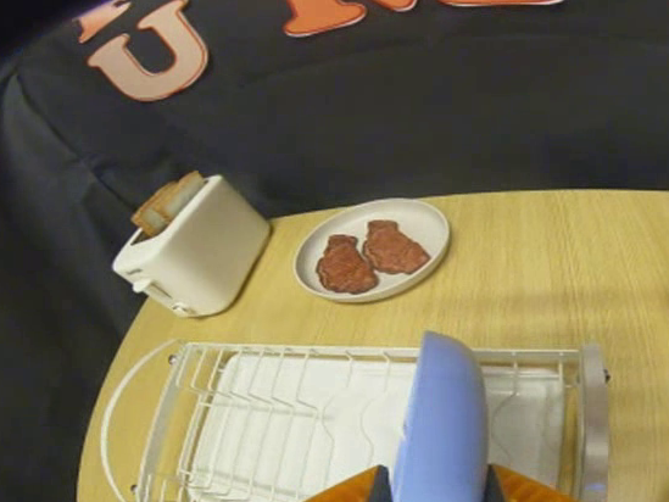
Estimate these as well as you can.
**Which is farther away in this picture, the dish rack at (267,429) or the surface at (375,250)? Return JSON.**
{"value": "surface at (375,250)"}

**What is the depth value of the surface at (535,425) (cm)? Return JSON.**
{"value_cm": 25.5}

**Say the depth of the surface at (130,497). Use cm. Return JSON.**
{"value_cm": 39.6}

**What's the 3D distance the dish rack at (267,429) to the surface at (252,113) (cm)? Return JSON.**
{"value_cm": 47.1}

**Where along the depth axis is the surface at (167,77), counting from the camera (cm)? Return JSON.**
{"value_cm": 51.4}

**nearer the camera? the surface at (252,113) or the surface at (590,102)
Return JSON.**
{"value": "surface at (590,102)"}

